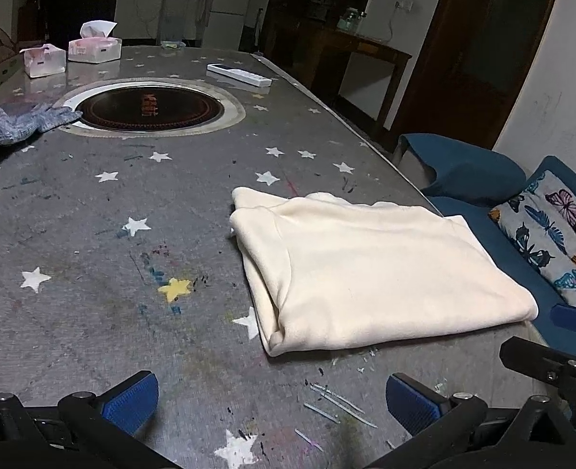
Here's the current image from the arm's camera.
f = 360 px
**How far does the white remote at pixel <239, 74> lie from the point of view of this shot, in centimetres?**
Approx. 71.0 cm

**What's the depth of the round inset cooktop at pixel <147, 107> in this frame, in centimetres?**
Approx. 50.8 cm

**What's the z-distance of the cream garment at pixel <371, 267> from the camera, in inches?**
Approx. 10.6 in

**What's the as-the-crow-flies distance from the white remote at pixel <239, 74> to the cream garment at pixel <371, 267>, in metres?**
Approx. 0.601 m

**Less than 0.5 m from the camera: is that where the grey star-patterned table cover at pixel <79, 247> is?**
Yes

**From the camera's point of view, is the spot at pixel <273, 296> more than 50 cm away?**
No

